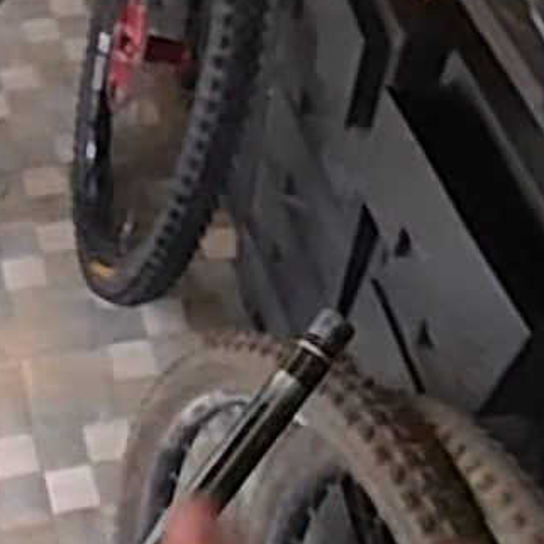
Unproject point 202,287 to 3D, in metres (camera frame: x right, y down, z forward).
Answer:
(-0.112, 0.025, 1.990)

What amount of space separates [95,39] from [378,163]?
895 mm

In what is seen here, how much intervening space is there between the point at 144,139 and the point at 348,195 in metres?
0.567

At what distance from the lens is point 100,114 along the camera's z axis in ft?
6.549

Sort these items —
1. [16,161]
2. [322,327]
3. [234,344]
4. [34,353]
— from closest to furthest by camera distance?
[322,327]
[234,344]
[34,353]
[16,161]

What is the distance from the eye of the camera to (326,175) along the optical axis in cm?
149.0

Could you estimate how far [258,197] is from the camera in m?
1.809

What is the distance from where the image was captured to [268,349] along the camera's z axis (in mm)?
1172

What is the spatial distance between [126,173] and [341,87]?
2.158 feet

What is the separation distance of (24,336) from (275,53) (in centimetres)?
60.5

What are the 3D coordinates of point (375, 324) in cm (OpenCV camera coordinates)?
(11.7, 6.0, 143.4)

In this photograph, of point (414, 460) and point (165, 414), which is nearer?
point (414, 460)

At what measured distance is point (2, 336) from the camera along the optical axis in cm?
184.6

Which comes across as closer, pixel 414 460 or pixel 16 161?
pixel 414 460

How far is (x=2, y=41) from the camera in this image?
2.213 m

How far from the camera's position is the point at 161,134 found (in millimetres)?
1897

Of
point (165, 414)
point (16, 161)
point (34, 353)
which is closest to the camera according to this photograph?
point (165, 414)

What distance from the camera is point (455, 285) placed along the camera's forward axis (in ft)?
3.617

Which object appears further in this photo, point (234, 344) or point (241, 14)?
point (241, 14)

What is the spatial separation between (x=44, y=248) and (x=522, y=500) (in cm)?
115.7

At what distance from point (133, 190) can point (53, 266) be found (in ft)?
0.581

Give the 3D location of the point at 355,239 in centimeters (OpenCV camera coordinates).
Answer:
(9.6, -3.8, 145.4)

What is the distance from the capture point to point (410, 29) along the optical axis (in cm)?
122.2
